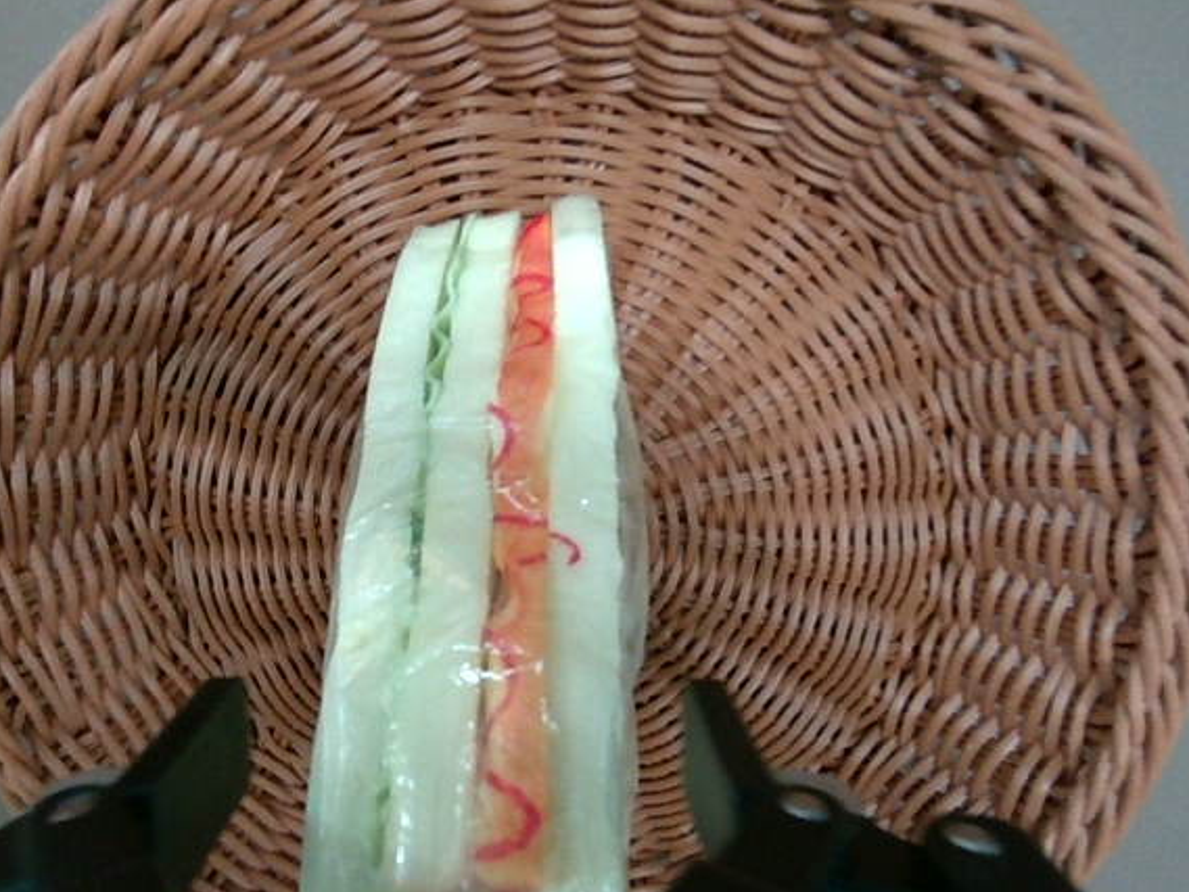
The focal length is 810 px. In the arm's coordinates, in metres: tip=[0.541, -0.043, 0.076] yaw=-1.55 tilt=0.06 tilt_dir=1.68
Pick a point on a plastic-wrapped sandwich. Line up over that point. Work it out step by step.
Plastic-wrapped sandwich: at (473, 778)
Spot straight below the gripper: (472, 698)
Error right in the picture ≈ 0.005 m
Error up in the picture ≈ 0.011 m (measured in the arm's xy plane; from this camera angle, the point appears below the landing spot)
Picture right, in the arm's axes = (cos(yaw), sin(yaw)) = (cos(-1.55), sin(-1.55)) = (0.021, -1.000)
Picture up, in the arm's axes = (-sin(yaw), cos(yaw)) = (1.000, 0.021)
Move = error right * picture right + error up * picture up = 0.005 * (0.021, -1.000) + 0.011 * (1.000, 0.021) = (0.011, -0.005) m
Goal = tip + move = (0.541, -0.043) + (0.011, -0.005) = (0.552, -0.048) m
Length of the move = sqrt(0.011^2 + (-0.005)^2) = 0.012 m
Already lined up (within 0.02 m)? 0.012 < 0.02, so yes
